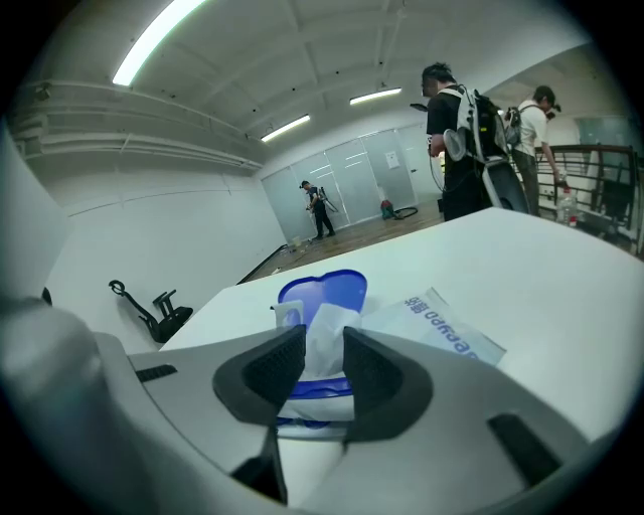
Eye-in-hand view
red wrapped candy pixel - no red wrapped candy in view
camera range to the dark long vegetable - no dark long vegetable visible
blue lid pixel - (x=327, y=288)
